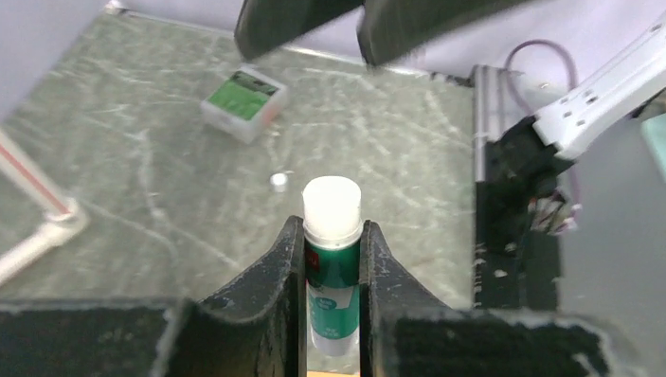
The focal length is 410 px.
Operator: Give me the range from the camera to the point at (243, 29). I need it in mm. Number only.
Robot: 159
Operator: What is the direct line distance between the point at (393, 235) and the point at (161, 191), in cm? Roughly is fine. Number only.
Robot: 33
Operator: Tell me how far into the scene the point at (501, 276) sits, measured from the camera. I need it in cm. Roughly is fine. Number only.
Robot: 55
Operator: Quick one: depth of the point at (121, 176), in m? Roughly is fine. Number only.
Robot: 0.59
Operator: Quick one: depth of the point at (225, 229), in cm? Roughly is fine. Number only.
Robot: 56
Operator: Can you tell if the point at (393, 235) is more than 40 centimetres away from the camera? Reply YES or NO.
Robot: YES
